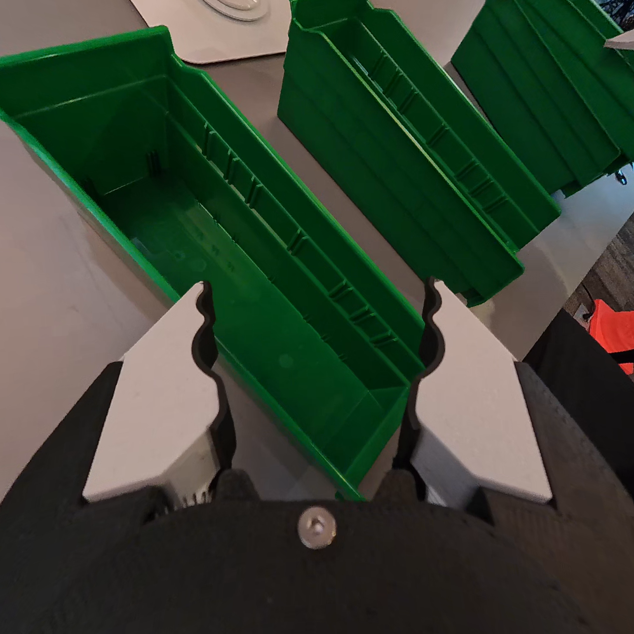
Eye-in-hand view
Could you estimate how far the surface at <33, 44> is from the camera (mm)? roughly 254 mm
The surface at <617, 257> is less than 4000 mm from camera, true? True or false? true
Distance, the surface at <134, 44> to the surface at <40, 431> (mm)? roughly 233 mm
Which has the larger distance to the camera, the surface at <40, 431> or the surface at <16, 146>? the surface at <16, 146>
